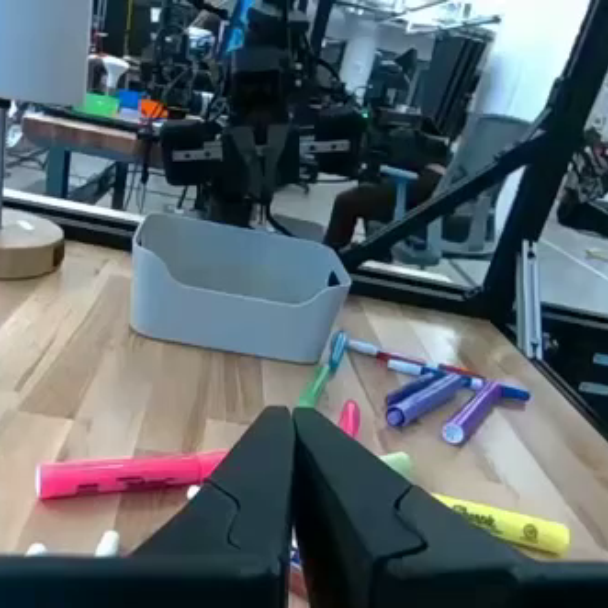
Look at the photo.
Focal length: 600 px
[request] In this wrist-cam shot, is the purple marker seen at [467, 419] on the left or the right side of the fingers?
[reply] right
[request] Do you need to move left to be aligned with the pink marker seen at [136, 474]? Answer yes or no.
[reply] yes
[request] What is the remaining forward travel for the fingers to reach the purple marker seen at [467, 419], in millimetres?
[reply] 336 millimetres
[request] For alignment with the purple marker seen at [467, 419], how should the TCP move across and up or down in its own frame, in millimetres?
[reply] right 170 millimetres and down 174 millimetres
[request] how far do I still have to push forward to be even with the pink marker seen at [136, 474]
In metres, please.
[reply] 0.197 metres
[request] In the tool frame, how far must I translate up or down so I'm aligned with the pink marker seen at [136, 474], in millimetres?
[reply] down 136 millimetres
